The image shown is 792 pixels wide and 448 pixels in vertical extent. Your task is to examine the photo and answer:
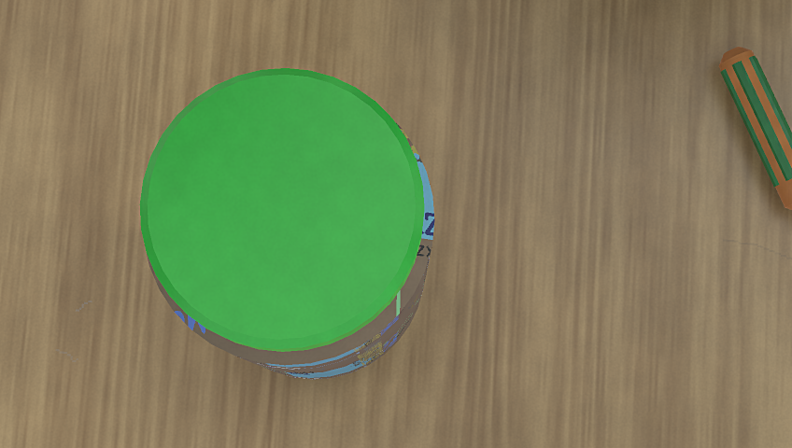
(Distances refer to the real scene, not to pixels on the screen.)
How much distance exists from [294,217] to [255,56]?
152mm

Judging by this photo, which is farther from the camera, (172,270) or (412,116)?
(412,116)

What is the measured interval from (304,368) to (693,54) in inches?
7.13

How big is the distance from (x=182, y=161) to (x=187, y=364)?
13.8cm

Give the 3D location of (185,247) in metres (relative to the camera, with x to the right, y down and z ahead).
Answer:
(-0.046, 0.005, 0.293)

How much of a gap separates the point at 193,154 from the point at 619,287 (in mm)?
175

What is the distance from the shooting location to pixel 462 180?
0.429 m

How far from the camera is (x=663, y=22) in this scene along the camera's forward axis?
0.436m

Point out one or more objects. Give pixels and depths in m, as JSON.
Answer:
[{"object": "jar", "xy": [289, 222], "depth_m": 0.294}]

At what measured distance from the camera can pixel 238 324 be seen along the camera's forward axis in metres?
0.291

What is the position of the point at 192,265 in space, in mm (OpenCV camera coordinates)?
(-44, 9, 293)

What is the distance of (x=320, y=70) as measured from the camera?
1.423ft

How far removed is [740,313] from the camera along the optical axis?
0.422 metres

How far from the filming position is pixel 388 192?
0.295 metres

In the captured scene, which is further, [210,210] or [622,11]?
[622,11]

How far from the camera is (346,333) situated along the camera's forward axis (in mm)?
295

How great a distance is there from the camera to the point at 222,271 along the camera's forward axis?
0.959 ft
